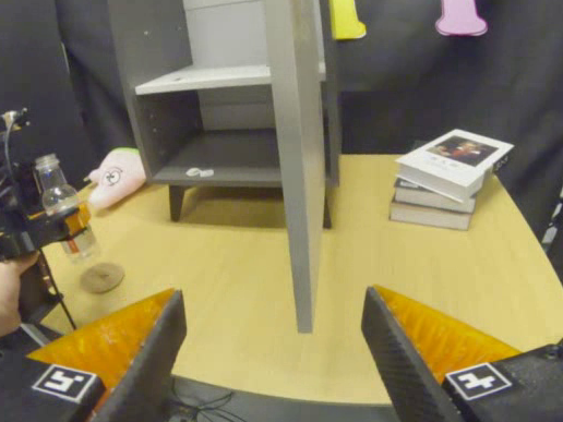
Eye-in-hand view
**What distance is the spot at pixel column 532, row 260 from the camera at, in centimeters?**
It's 48.7 centimeters away.

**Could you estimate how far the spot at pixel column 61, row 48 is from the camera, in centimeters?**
Maybe 87.7 centimeters.

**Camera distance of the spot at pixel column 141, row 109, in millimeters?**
Close to 554 millimeters.

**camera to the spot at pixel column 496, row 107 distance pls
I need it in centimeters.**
I'd estimate 77.6 centimeters.

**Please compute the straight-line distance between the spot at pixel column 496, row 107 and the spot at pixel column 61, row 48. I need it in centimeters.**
~137.8 centimeters

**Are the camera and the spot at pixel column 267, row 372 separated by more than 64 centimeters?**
no

